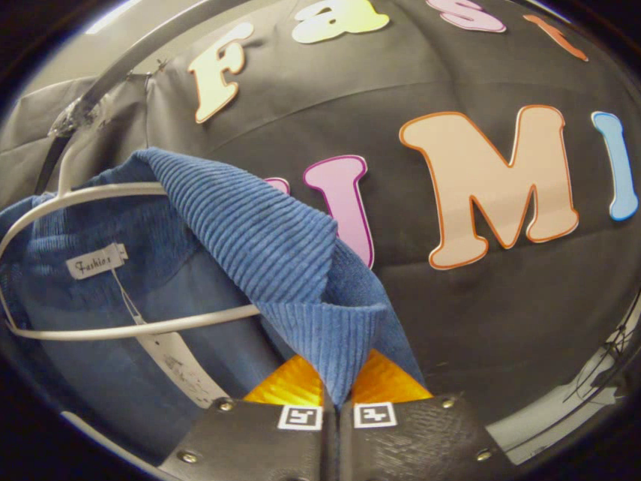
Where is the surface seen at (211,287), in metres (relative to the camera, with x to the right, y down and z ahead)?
(-0.061, 0.029, 0.121)

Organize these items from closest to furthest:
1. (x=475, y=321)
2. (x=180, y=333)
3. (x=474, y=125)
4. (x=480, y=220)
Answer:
(x=180, y=333) < (x=474, y=125) < (x=480, y=220) < (x=475, y=321)

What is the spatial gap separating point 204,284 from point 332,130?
1.289 feet

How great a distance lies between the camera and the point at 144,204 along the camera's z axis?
0.109 meters

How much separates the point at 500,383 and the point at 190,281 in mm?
728

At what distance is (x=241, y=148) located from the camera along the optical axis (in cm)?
48.2

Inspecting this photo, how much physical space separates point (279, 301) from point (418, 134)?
0.382 meters

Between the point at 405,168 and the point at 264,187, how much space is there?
341 mm

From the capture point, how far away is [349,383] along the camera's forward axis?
0.084 metres

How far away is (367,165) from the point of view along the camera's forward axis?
15.85 inches

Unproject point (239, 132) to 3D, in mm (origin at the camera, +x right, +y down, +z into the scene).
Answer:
(-187, -275, 471)

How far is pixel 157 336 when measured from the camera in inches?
4.30

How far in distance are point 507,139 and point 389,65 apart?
26.9 cm

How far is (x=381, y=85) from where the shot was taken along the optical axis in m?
0.341

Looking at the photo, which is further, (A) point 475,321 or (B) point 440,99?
(A) point 475,321

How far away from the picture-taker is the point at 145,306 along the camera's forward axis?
0.372 feet

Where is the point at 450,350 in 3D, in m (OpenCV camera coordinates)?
(0.290, 0.286, 0.430)

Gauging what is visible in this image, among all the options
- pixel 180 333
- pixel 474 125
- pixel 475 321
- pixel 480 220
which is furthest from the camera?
pixel 475 321

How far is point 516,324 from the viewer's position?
1.197 feet

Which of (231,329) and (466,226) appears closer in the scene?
(231,329)

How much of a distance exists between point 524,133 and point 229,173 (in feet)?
1.527

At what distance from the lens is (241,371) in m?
0.122

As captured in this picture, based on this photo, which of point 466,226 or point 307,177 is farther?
point 307,177
